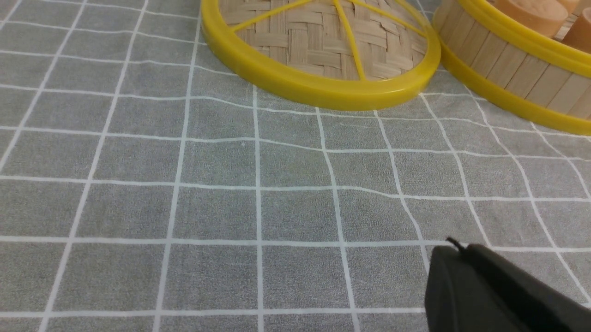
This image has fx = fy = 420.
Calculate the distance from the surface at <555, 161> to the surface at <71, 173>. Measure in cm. ~35.2 centimetres
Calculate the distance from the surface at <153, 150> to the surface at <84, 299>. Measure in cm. ~10.1 centimetres
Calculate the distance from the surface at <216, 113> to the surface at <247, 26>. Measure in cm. ~9.0 centimetres
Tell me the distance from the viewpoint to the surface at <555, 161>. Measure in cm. ~33.8 centimetres
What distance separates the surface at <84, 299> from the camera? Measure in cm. ~19.7 centimetres
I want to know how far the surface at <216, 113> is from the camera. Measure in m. ~0.299 metres
